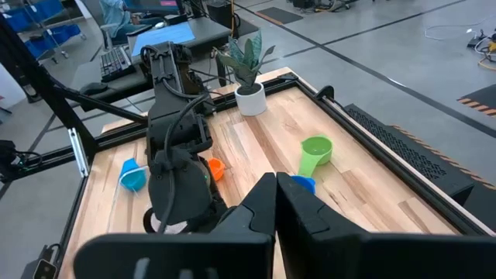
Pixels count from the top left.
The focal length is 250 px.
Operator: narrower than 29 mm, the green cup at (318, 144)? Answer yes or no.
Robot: No.
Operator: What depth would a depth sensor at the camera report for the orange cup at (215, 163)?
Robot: 642 mm.
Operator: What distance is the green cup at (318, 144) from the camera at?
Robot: 619 mm.
